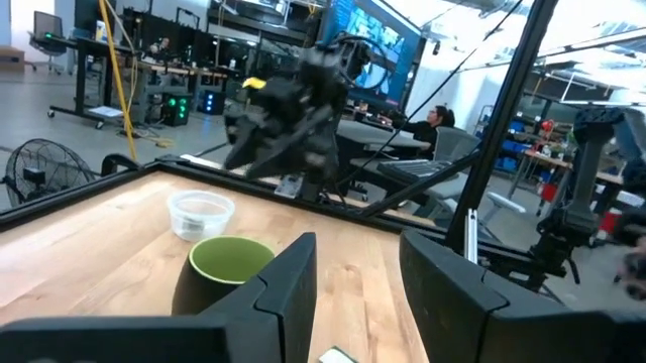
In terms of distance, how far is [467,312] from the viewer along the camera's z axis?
0.212 ft

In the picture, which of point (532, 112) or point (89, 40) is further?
point (532, 112)

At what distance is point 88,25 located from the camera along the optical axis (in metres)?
3.546

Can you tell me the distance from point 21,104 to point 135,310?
4367 millimetres

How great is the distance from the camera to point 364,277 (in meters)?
0.546

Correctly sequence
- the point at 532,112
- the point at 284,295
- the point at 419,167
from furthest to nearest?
the point at 532,112, the point at 419,167, the point at 284,295

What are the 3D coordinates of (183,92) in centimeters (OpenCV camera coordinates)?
(-177.0, -115.2, 403.8)

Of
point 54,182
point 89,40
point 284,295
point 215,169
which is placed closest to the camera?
point 284,295

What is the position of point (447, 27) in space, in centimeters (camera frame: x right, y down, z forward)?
(157.8, -203.8, 420.2)

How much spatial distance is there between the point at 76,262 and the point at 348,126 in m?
1.003

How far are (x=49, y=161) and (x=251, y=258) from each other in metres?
1.620

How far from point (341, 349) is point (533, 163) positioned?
441.0 centimetres

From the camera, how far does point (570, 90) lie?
14.431ft

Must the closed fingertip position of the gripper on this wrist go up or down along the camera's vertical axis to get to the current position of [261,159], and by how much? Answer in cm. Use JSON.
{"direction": "up", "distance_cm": 5.2}

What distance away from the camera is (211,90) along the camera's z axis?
474.1cm

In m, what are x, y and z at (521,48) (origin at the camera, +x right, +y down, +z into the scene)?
(0.392, -0.273, 0.649)

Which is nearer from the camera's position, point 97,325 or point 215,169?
point 97,325

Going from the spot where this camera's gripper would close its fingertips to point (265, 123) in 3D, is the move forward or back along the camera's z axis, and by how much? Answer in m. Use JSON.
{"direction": "forward", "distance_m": 0.348}

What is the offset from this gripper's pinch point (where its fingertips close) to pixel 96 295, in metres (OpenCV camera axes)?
(-0.266, 0.105, 0.251)

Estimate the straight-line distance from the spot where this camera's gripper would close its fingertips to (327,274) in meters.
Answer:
0.436

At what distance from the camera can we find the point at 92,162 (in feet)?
8.142

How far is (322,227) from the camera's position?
69.6cm

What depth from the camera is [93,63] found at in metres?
3.686

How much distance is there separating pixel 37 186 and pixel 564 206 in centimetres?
186.4

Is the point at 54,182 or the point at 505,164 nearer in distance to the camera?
the point at 54,182

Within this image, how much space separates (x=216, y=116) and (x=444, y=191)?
452.5 centimetres

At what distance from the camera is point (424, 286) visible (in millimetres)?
85
